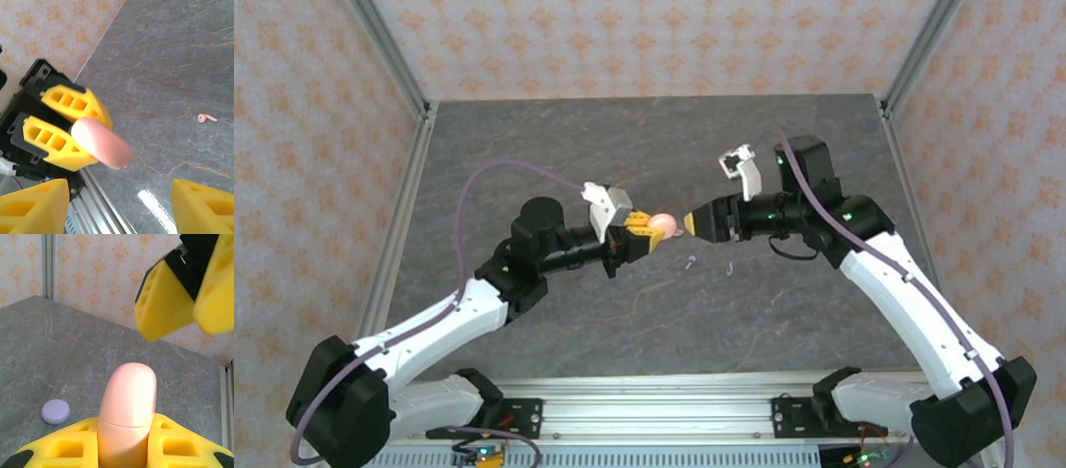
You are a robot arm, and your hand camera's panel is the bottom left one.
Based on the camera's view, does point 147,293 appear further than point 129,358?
No

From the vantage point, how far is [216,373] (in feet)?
1.927

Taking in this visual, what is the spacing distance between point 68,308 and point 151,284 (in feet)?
2.070

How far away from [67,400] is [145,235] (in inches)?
20.43

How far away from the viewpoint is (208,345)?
2.252 ft

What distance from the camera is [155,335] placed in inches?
5.96

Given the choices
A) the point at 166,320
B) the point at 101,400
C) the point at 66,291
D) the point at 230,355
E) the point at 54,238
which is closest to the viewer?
the point at 166,320

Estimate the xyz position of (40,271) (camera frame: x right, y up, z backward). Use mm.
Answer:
(-287, 299, -778)

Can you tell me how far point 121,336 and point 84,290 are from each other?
25.8 cm

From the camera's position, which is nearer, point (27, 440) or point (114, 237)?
point (27, 440)

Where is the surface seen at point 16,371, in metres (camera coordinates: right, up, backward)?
(-0.221, -0.045, -0.452)

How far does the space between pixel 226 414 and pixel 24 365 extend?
474 mm

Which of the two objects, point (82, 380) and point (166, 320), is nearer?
point (166, 320)

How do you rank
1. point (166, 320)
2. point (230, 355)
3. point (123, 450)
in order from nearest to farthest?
1. point (123, 450)
2. point (166, 320)
3. point (230, 355)

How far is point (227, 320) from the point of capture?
0.093m

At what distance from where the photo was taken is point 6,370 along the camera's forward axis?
0.450m

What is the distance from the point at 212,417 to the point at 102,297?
539 millimetres

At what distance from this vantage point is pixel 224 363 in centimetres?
69.3

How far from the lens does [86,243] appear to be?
693 millimetres

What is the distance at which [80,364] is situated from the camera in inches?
20.09

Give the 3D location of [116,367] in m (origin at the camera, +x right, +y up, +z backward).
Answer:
(-0.002, -0.042, -0.526)

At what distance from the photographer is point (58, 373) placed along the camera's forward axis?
471 millimetres

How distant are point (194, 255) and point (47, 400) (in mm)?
357
